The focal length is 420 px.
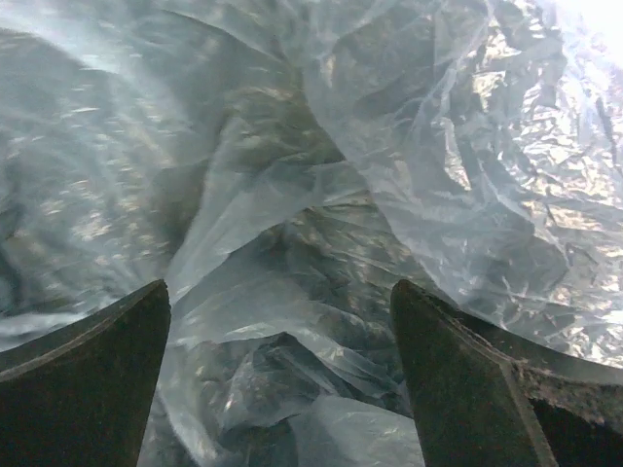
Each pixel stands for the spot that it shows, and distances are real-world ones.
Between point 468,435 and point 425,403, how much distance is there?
1.05 inches

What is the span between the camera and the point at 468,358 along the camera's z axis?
9.0 centimetres

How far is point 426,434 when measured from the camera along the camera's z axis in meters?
0.116

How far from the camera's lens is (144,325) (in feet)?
0.387

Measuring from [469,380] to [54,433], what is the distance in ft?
0.267

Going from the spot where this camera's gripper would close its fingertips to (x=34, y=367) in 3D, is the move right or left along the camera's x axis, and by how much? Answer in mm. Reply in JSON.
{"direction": "left", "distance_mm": 38}

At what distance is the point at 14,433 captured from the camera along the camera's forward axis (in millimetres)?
61

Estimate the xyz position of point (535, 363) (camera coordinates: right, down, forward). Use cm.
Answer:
(4.0, 2.3, 7.8)

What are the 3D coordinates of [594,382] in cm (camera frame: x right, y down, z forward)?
(3.9, 2.1, 6.1)

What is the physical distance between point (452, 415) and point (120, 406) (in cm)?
8.0

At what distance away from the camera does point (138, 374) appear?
0.371ft

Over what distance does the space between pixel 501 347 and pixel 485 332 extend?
1.0 cm

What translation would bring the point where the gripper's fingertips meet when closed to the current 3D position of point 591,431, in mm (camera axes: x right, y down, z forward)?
(48, 6, -92)

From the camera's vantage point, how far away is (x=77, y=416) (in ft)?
0.261

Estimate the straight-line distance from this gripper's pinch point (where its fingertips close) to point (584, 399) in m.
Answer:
0.104

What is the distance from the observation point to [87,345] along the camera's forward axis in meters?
0.085

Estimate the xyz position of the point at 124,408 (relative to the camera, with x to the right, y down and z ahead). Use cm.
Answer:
(-4.8, 4.5, 10.3)

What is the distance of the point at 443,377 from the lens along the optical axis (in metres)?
0.104

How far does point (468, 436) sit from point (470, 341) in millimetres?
20

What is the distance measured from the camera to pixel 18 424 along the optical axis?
0.062 m
